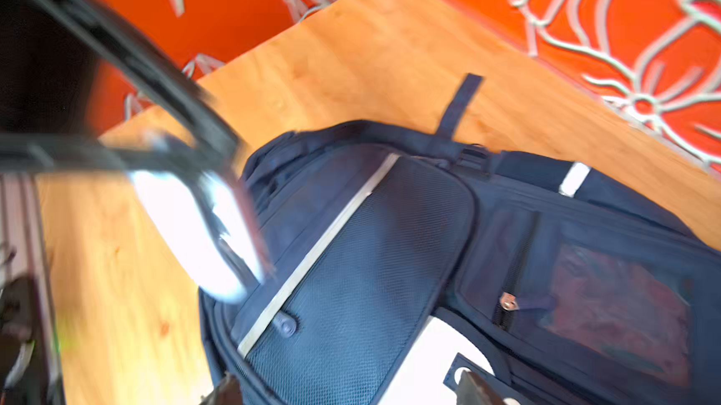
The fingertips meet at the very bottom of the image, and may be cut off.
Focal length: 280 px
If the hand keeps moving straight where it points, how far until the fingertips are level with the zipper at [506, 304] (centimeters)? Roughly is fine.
12 cm along the approach axis.
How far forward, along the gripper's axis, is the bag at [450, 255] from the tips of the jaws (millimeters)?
150 mm in the pointing direction.
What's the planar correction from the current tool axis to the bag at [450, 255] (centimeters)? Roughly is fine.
In the gripper's frame, pointing the fingers straight at the bag at [450, 255] calls for a shift of 9 cm to the right and 5 cm down.
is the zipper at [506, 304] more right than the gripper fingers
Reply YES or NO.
YES
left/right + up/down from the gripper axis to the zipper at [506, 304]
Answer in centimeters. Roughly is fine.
You'd move 13 cm to the right and 7 cm down.
